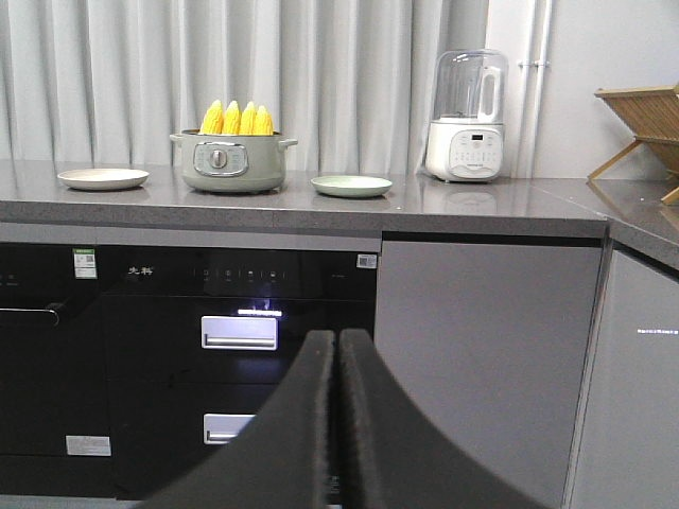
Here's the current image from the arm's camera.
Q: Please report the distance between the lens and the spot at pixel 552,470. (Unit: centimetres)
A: approx. 123.1 centimetres
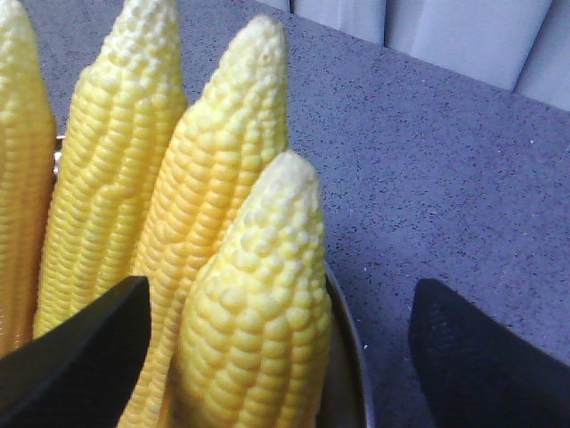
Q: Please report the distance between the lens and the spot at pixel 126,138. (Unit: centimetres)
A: approx. 14.6 centimetres
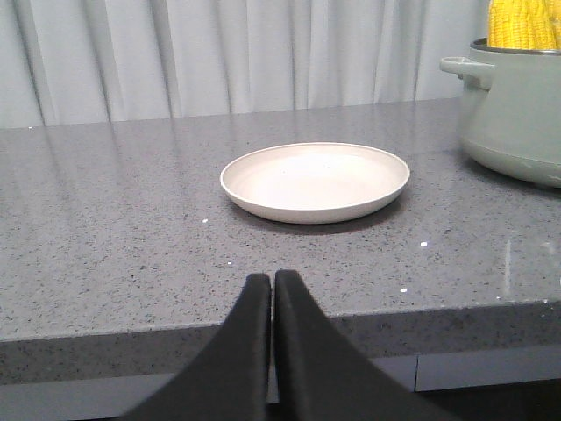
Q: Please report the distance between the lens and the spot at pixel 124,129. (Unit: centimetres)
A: approx. 81.2 centimetres
